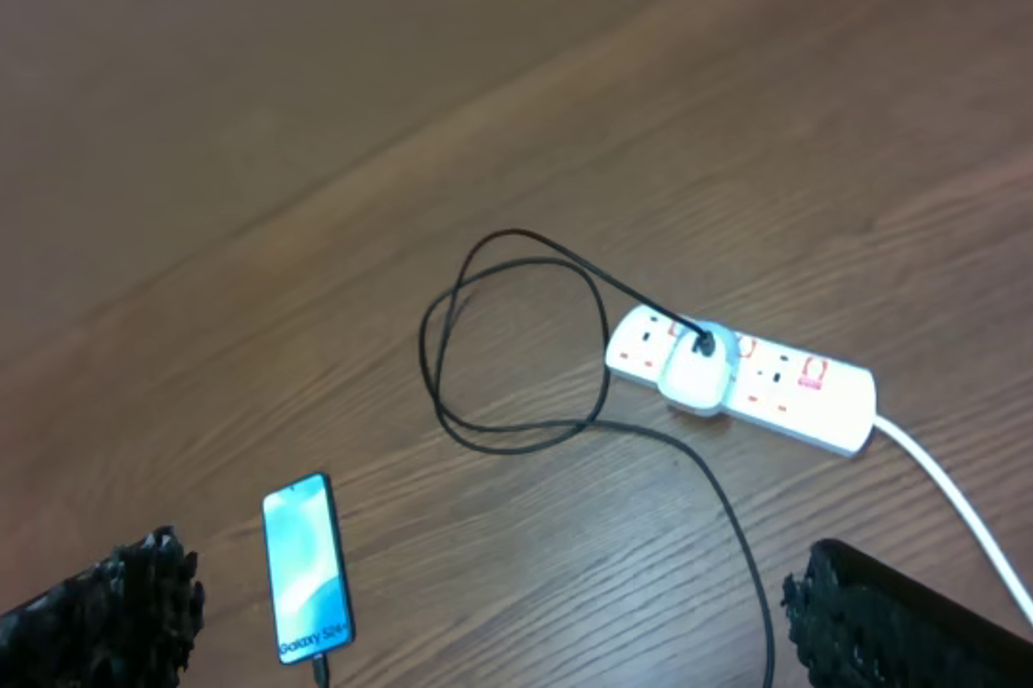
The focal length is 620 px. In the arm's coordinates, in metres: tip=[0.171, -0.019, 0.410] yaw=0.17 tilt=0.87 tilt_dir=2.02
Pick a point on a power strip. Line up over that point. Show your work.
Power strip: at (768, 383)
Where the gripper would land: (678, 598)
Offset right in the picture ≈ 0.083 m
Offset up in the picture ≈ 0.154 m
Picture right, in the arm's axes = (cos(yaw), sin(yaw)) = (cos(0.17), sin(0.17)) = (0.986, 0.169)
Picture up, in the arm's axes = (-sin(yaw), cos(yaw)) = (-0.169, 0.986)
Move = offset right × picture right + offset up × picture up = 0.083 × (0.986, 0.169) + 0.154 × (-0.169, 0.986) = (0.056, 0.166) m
Goal = tip + move = (0.171, -0.019) + (0.056, 0.166) = (0.227, 0.147) m
Length of the move = √(0.056² + 0.166²) = 0.175 m
Lined up to begin with (within 0.02 m)? 0.175 ≥ 0.02, so no
